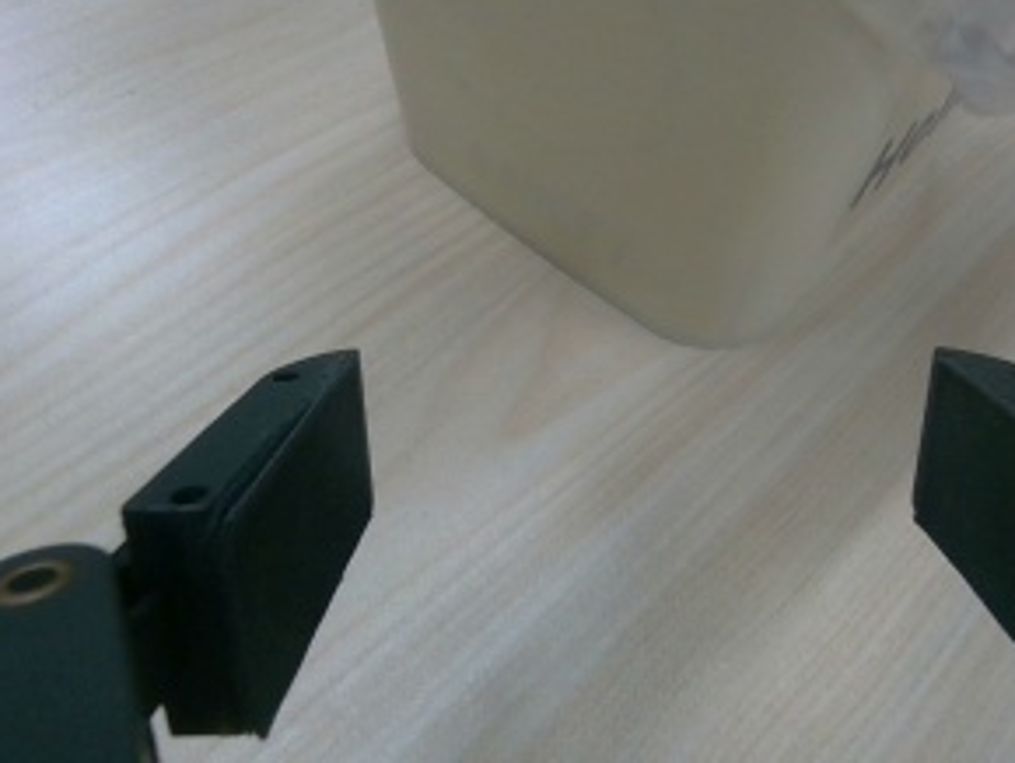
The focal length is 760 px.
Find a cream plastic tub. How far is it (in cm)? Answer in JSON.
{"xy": [673, 89], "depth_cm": 14.8}
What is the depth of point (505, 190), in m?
0.213
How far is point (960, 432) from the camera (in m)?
0.090
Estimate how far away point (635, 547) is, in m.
0.173
